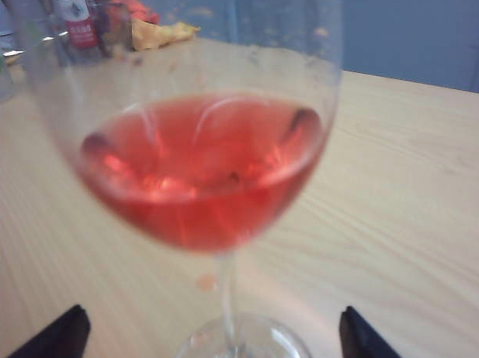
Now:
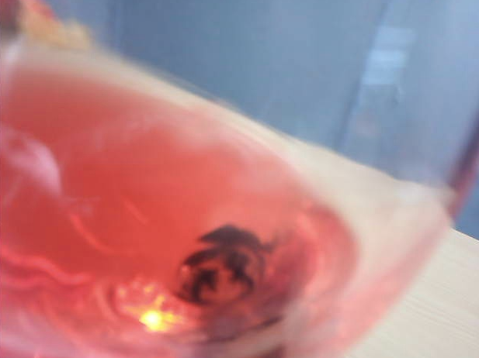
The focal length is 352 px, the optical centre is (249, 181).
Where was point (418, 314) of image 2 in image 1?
out of view
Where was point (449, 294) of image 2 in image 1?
out of view
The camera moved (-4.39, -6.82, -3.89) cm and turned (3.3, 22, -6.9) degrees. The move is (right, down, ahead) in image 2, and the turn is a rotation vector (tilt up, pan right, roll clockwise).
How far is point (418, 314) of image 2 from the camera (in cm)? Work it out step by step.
Match in image 1: out of view, so can't triangulate
Depth ≈ 36.0 cm
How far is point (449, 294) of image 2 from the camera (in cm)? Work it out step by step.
Match in image 1: out of view, so can't triangulate
Depth ≈ 40.1 cm
